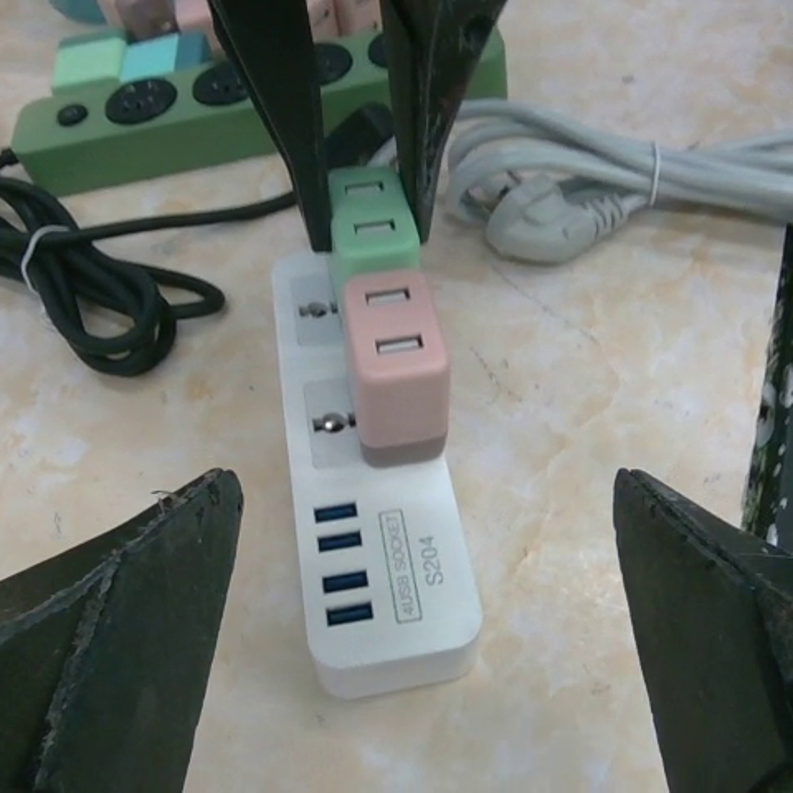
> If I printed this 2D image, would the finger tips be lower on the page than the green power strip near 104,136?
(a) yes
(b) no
(a)
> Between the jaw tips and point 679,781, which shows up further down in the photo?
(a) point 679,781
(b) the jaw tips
(a)
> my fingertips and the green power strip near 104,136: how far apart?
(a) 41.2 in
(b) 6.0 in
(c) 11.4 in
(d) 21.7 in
(c)
